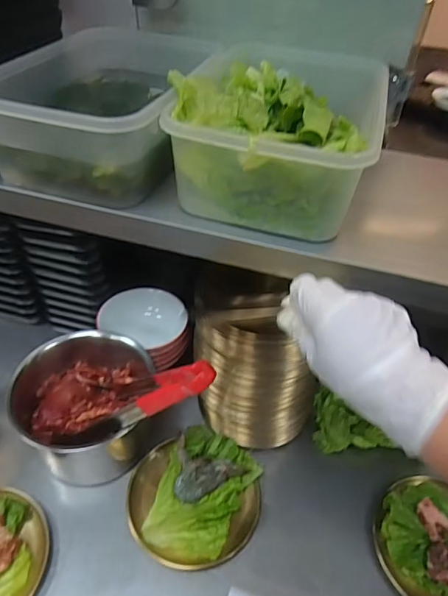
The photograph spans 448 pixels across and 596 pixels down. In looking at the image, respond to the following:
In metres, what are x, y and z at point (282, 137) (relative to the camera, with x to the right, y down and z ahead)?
(0.062, -0.171, 0.478)

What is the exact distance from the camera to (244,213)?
473mm

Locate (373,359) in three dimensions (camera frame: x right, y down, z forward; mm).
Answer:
(103, 42, 309)

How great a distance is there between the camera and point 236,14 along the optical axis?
682mm

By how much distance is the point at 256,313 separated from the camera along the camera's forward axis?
1.439 ft

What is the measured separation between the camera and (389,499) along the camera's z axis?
0.575 m

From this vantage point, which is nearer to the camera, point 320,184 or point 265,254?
point 320,184

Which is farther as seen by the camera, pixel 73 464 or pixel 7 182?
pixel 73 464

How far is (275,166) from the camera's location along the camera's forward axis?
42.3cm

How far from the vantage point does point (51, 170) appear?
1.680 feet

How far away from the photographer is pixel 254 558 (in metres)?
0.547

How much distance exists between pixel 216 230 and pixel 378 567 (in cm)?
44.1

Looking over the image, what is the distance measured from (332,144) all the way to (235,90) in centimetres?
13.9

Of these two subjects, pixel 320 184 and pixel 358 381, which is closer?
pixel 358 381

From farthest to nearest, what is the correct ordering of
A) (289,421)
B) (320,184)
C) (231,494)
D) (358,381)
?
(289,421) > (231,494) > (320,184) > (358,381)

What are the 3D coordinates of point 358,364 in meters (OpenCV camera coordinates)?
(0.093, 0.046, 0.313)

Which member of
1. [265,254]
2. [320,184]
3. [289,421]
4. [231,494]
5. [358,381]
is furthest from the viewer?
[289,421]

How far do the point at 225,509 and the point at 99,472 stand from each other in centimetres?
17.6

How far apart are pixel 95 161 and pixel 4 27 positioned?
237mm

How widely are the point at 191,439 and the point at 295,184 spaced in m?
0.394

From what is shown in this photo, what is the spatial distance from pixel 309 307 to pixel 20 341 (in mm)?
637

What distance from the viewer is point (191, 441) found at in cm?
64.3

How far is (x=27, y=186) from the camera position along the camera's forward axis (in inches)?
21.05
